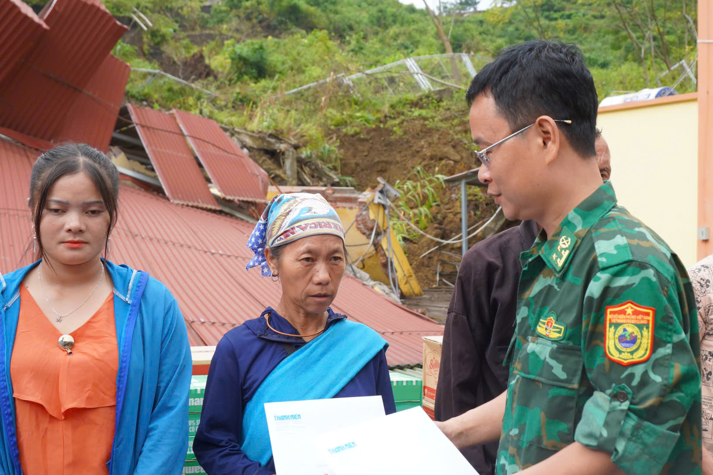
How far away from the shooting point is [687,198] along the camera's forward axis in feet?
30.4

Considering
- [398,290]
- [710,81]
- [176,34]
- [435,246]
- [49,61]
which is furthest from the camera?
[176,34]

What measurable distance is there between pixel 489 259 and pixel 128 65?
679 cm

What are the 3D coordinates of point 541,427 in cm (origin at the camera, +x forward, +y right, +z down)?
(146, 38, 39)

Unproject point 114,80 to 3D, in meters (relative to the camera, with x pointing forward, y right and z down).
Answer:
(8.02, -2.59, -1.69)

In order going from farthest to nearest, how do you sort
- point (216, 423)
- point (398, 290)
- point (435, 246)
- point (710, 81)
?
point (435, 246)
point (398, 290)
point (710, 81)
point (216, 423)

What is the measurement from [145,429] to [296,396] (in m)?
0.45

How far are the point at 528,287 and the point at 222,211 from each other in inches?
287

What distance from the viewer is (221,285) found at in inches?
225

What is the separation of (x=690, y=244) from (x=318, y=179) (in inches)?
314

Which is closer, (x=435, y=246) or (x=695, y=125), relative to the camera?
(x=695, y=125)

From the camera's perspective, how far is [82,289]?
225cm

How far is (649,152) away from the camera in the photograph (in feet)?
32.1

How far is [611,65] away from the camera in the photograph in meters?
24.0

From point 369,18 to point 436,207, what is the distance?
852 inches

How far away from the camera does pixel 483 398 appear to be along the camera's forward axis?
2.50 m

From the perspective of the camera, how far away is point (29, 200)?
7.42 ft

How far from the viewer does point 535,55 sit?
5.06 ft

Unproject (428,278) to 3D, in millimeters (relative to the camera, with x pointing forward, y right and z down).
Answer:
(15269, 1516, 867)

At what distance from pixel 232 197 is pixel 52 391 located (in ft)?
22.0

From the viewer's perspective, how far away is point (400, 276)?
12.8 m

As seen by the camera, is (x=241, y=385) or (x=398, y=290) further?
(x=398, y=290)

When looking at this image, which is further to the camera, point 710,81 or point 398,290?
point 398,290
